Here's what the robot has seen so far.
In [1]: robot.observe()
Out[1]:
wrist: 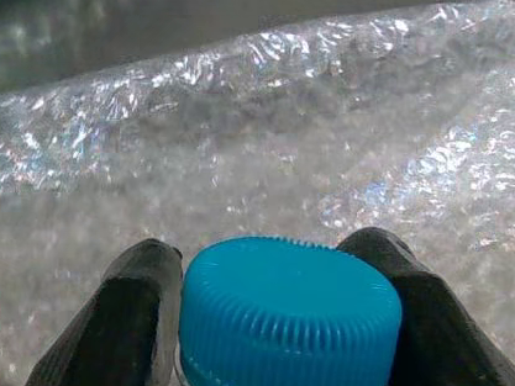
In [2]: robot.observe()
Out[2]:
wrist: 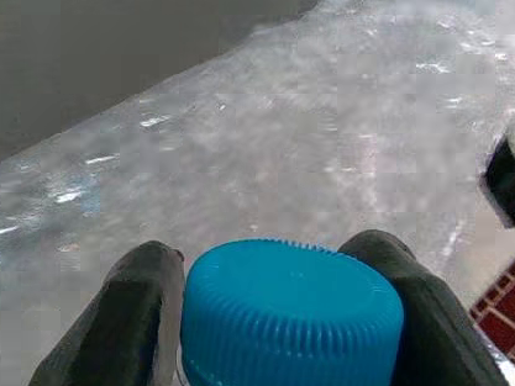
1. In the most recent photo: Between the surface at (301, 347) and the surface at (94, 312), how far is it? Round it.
3 centimetres
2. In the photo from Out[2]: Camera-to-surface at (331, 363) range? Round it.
6 centimetres
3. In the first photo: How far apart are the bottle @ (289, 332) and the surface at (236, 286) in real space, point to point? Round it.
1 centimetre
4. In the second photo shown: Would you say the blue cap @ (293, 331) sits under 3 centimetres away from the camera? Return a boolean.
false
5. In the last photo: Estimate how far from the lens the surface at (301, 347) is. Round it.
6 centimetres
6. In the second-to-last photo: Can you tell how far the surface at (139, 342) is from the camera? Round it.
6 centimetres
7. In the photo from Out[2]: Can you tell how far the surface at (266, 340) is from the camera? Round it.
6 centimetres
